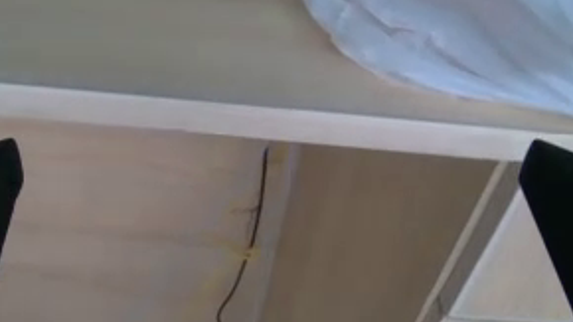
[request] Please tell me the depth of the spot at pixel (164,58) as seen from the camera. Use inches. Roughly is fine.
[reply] about 13 in
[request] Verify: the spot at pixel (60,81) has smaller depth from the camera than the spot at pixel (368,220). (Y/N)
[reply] Y
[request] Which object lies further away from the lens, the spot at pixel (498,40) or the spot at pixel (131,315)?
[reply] the spot at pixel (131,315)
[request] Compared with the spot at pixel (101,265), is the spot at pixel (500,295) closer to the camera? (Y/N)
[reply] Y
